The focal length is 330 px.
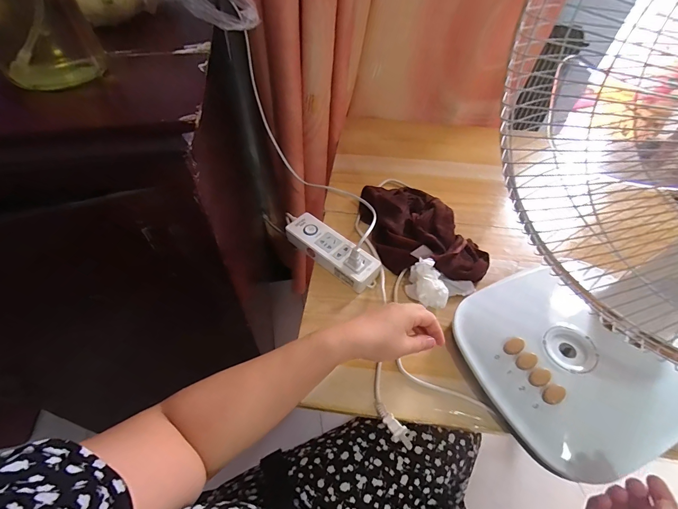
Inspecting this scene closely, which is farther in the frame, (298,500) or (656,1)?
(298,500)

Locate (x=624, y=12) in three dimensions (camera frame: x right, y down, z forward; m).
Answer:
(0.209, -0.176, 0.240)

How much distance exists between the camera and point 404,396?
1.412ft

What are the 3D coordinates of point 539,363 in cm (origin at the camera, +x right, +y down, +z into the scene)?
(23.8, 13.0, 39.1)

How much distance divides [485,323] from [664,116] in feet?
0.897

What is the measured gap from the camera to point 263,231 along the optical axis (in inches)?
42.02

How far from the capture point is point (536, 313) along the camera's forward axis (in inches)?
16.78

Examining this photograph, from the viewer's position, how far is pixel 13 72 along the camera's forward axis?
255 mm

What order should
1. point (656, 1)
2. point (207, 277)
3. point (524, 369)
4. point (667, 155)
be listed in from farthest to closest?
point (207, 277)
point (524, 369)
point (667, 155)
point (656, 1)

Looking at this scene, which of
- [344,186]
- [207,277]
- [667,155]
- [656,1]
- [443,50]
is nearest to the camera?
[656,1]

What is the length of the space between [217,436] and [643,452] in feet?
1.461

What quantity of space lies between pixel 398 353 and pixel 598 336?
257 mm

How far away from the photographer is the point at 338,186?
0.674 metres

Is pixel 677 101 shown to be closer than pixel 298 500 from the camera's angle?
Yes

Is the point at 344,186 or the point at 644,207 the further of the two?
the point at 344,186

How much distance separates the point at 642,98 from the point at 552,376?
0.952 feet

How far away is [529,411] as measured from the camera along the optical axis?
373 millimetres

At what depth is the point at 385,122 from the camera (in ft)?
2.728

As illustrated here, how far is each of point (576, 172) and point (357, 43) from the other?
0.520 m

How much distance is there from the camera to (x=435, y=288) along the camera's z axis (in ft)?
1.563

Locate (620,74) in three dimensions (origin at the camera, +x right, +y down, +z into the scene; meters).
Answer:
(0.223, -0.143, 0.261)

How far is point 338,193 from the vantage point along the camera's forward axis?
0.650 m

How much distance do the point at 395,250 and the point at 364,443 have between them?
0.940ft
